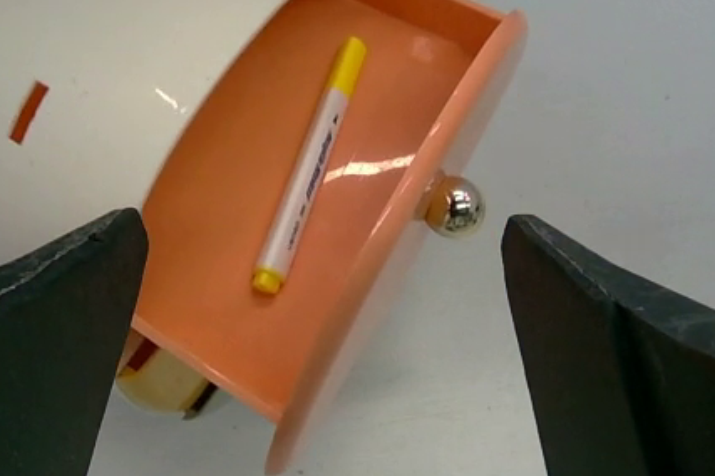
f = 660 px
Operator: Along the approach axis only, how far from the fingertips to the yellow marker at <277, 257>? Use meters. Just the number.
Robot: 0.046
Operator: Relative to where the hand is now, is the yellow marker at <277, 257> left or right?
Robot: left
